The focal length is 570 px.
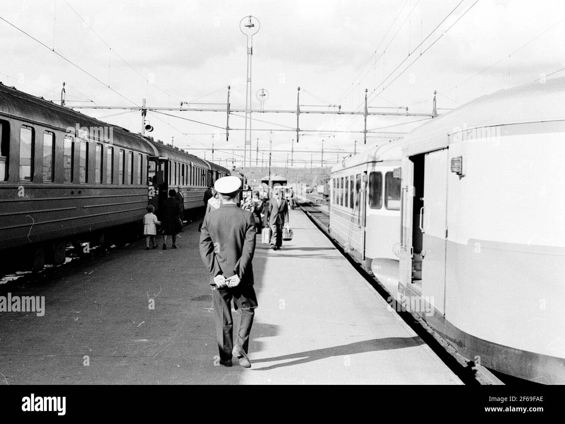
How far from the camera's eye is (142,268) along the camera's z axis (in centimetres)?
1211

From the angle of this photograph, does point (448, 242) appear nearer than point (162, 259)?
Yes

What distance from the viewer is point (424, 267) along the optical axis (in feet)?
24.1

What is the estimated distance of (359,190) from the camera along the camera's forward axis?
1440 centimetres

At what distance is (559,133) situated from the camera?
496 cm

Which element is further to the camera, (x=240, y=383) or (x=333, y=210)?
(x=333, y=210)

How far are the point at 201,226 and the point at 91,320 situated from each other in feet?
8.56

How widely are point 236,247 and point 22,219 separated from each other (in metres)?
5.55

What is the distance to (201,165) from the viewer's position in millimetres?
32594

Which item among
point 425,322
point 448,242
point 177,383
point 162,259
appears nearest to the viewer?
point 177,383

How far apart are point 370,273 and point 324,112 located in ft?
48.0

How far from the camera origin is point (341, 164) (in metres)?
18.8

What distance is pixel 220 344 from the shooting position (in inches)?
220

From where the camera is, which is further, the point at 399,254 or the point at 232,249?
the point at 399,254

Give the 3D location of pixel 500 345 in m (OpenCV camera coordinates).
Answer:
(2.01, 1.23, 5.24)

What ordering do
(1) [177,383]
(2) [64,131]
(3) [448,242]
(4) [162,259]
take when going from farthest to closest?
(4) [162,259]
(2) [64,131]
(3) [448,242]
(1) [177,383]

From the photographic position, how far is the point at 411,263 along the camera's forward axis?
8.52 meters

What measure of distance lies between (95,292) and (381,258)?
5796mm

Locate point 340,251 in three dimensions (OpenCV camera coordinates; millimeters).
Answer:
(1819, 1233, 17859)

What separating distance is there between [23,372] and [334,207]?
16277mm

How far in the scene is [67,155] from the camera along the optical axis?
11.6 meters

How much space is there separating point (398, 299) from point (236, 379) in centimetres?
449

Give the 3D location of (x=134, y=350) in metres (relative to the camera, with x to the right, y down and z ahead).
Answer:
(-1.58, 1.49, 6.10)
